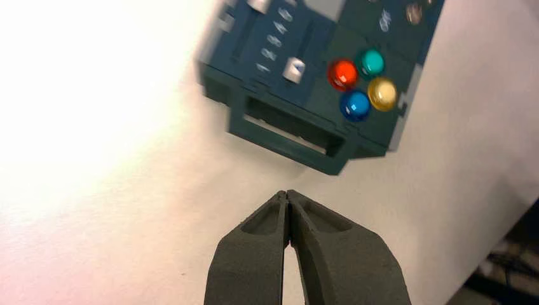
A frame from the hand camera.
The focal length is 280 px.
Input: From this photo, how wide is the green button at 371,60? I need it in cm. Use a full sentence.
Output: The green button at 371,60 has a width of 2.3 centimetres.
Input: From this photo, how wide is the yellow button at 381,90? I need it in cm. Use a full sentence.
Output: The yellow button at 381,90 has a width of 2.9 centimetres.
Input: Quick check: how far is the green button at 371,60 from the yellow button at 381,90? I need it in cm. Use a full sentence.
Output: The segment joining the green button at 371,60 and the yellow button at 381,90 has a length of 3.2 centimetres.
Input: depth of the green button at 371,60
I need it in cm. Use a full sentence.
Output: The green button at 371,60 is at a depth of 27.7 centimetres.
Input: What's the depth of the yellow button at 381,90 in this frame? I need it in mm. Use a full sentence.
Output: The range from the camera to the yellow button at 381,90 is 278 millimetres.
